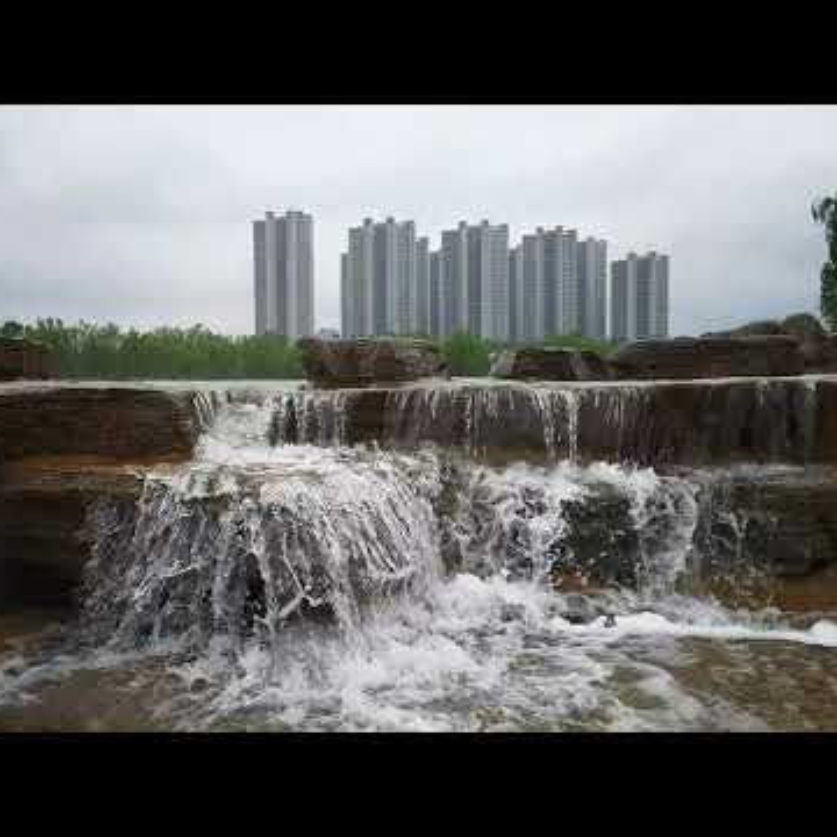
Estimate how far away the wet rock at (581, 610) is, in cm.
534.4
